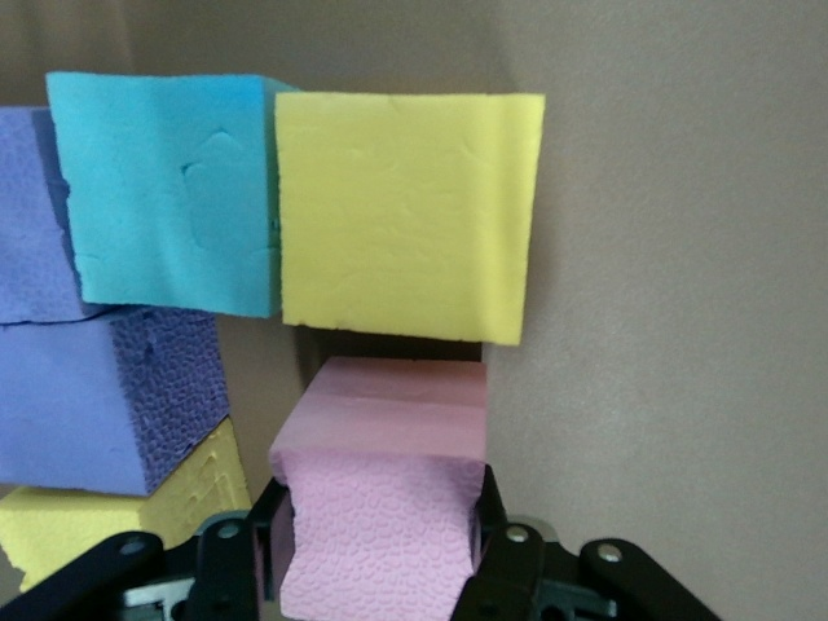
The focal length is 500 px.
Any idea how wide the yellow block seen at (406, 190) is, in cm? The width of the yellow block seen at (406, 190) is 6.2 centimetres.
